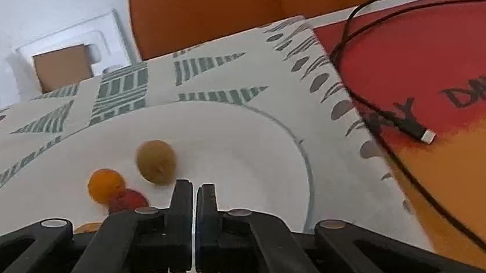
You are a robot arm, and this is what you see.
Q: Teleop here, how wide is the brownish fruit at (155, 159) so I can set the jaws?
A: 0.025m
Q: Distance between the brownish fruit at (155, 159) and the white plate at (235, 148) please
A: 0.051m
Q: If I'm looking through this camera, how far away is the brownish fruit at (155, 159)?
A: 0.261m
